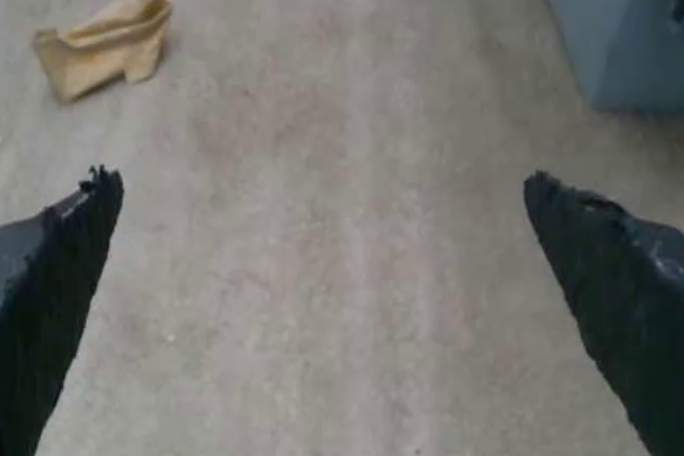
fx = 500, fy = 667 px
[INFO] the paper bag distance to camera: 679 millimeters
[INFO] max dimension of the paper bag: 168 millimeters
